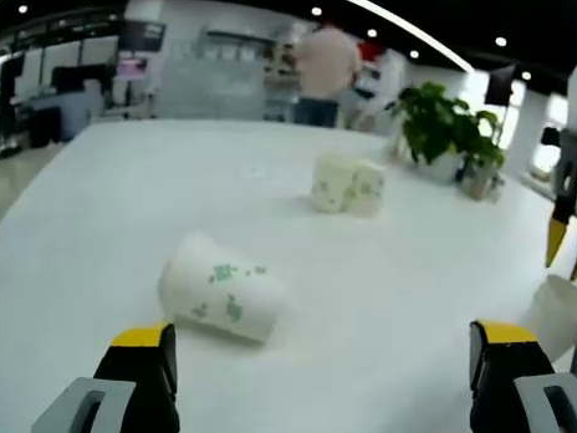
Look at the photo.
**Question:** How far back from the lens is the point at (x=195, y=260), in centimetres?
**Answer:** Approx. 17.0cm

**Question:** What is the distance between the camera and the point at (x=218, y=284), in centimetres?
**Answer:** Approx. 16.6cm

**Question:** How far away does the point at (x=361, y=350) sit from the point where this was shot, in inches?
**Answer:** Approx. 7.7in

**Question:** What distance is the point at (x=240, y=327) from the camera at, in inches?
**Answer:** Approx. 6.6in

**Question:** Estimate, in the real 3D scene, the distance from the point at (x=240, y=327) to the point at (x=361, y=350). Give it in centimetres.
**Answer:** Approx. 10.4cm

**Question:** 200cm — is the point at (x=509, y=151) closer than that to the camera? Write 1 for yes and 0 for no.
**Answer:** 0

